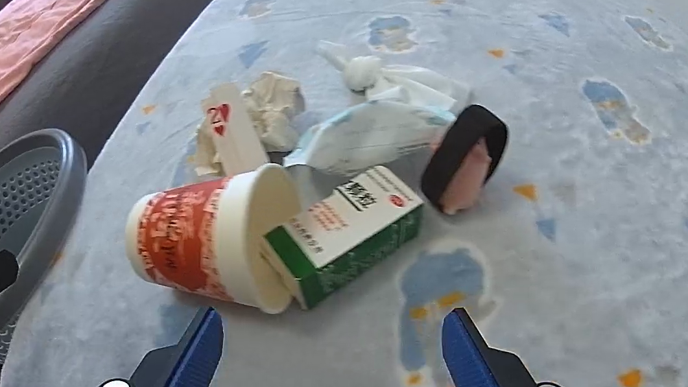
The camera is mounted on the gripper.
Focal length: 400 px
Centring the grey perforated bin near x=21, y=203 horizontally in the photo means moving it to the right.
direction to move the green-and-white carton near x=370, y=214 to reach the grey perforated bin near x=21, y=203, left or right: left
toward the red-and-white paper cup near x=194, y=238, the camera-relative depth direction for the grey perforated bin near x=21, y=203: closer
toward the grey perforated bin near x=21, y=203, the camera-relative depth direction for the green-and-white carton near x=370, y=214: farther
To reach the light blue cloth near x=640, y=247, the grey perforated bin near x=21, y=203 would have to move horizontally in the image, toward the right.
